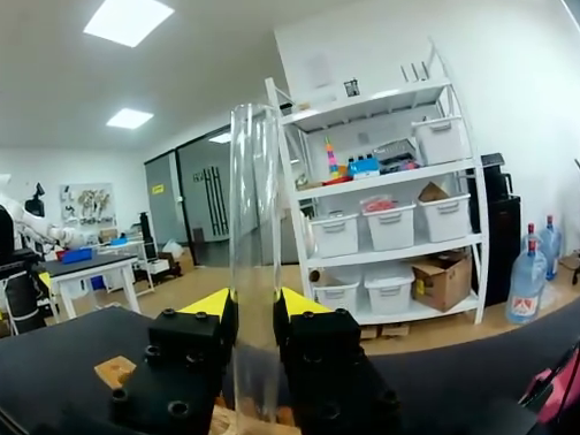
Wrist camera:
- Roughly how much farther back than the surface at (88,107) is the surface at (73,177)?
- 0.79m
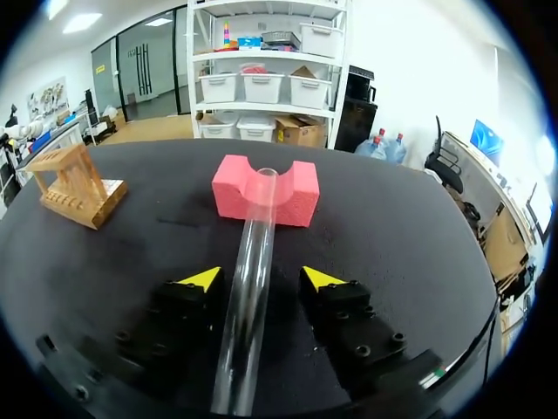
- Roughly how much farther back than the surface at (156,216) is the surface at (364,149)?
- 1.12m
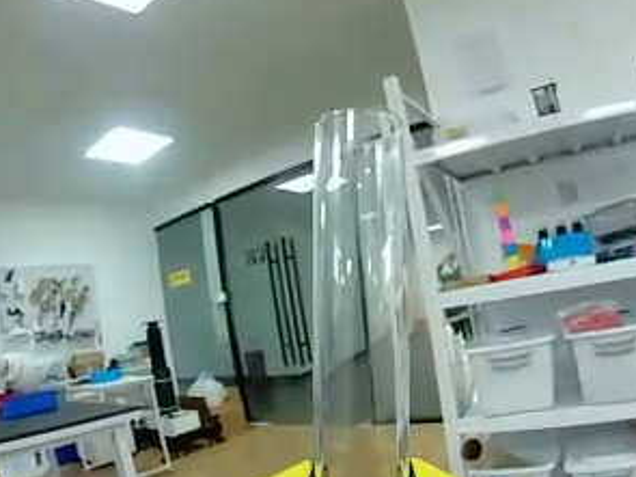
- Roughly how much farther back than the surface at (89,91) is the surface at (173,454)?
- 0.43m
